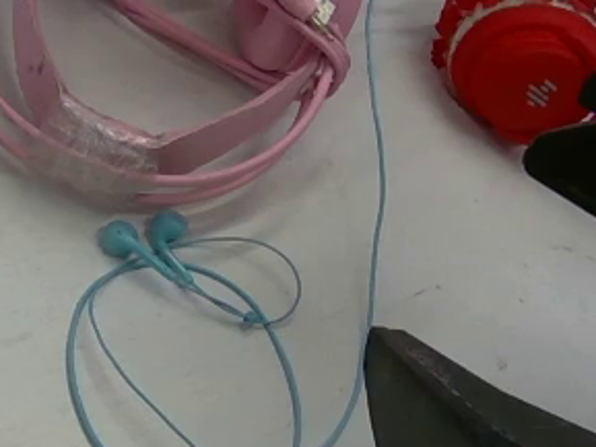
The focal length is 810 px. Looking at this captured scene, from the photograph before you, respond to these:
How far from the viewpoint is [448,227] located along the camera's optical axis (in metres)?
0.449

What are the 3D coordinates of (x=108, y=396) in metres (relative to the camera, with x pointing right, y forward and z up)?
(-0.073, 0.303, -0.067)

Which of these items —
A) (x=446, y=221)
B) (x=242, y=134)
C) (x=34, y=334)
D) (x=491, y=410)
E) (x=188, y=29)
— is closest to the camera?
(x=491, y=410)

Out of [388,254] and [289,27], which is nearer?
[289,27]

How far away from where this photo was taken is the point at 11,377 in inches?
11.33

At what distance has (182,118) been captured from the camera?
0.400m

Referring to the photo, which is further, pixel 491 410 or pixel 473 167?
pixel 473 167

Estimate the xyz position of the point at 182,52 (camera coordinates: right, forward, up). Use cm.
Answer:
(-6.1, 42.5, 9.0)

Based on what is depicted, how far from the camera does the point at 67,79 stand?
0.379 m

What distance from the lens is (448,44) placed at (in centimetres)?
49.8

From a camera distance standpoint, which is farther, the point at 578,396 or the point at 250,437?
the point at 578,396

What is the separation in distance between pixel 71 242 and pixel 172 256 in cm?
4.4

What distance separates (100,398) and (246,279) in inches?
3.66

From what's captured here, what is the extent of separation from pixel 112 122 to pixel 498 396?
9.54 inches

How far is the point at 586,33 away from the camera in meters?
0.464

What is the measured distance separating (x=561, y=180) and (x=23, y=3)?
22.4 centimetres

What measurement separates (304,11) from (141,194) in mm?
104

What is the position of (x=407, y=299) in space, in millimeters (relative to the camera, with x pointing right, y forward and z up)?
(52, 406, -38)

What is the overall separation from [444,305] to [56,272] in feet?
0.641

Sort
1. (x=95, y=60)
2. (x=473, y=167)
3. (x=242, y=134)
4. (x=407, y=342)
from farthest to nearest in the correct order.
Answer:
(x=473, y=167)
(x=95, y=60)
(x=242, y=134)
(x=407, y=342)

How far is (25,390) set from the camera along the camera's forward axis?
288 millimetres

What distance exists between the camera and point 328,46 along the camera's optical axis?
14.70 inches

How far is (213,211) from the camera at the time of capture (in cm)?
37.7
